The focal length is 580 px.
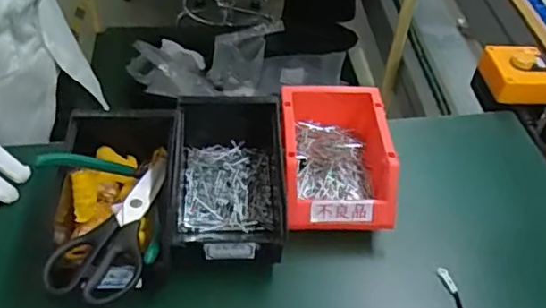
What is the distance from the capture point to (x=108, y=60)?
6.365ft

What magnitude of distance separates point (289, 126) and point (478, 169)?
0.812ft

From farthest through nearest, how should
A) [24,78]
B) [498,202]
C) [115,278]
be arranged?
1. [24,78]
2. [498,202]
3. [115,278]

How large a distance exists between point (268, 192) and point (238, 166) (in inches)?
1.82

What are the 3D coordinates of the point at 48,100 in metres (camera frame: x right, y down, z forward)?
(-0.359, -0.085, 0.928)

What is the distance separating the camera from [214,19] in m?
2.312

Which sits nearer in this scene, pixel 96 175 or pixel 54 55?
pixel 96 175

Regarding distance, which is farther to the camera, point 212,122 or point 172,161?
point 212,122

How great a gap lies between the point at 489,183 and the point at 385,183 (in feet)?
0.568

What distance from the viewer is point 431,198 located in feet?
2.230

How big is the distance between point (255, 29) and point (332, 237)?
3.838 feet

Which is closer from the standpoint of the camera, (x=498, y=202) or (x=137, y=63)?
(x=498, y=202)

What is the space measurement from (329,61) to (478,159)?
1.059 metres

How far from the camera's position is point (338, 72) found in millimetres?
1710

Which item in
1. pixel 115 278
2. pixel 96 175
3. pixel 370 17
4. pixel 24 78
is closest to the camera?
pixel 115 278

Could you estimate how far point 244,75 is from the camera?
1675 millimetres

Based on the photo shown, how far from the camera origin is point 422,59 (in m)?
1.474

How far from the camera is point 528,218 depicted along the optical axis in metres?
0.639

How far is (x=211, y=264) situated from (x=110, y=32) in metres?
1.571

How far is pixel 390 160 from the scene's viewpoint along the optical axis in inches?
22.34

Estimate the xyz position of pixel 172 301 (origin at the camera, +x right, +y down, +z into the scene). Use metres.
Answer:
(-0.090, 0.132, 0.521)

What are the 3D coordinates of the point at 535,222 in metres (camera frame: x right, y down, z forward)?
(0.283, 0.074, 0.634)

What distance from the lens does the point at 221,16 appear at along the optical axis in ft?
7.567
